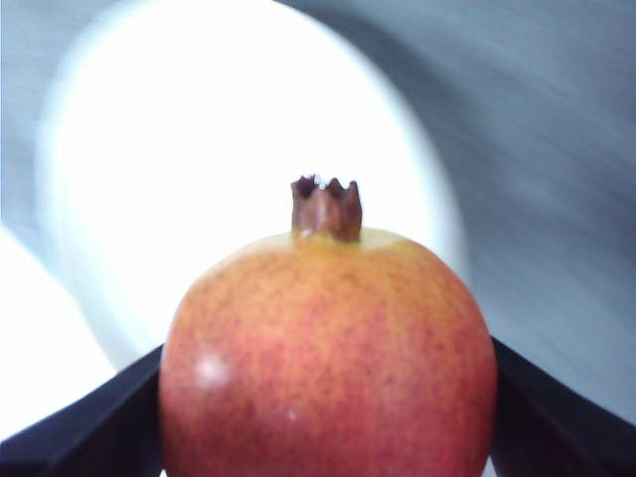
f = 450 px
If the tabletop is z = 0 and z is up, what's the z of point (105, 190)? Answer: Its height is 1.6 centimetres.
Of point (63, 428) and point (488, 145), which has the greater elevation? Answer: Point (63, 428) is higher.
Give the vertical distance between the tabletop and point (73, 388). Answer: Its height is 0.0 centimetres.
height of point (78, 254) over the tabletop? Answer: It's 2.2 centimetres up.
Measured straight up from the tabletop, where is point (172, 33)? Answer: It's 2.0 centimetres up.
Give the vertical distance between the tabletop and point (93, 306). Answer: Its height is 2.3 centimetres.
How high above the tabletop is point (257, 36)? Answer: Its height is 2.0 centimetres.
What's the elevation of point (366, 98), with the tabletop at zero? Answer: Its height is 2.1 centimetres.
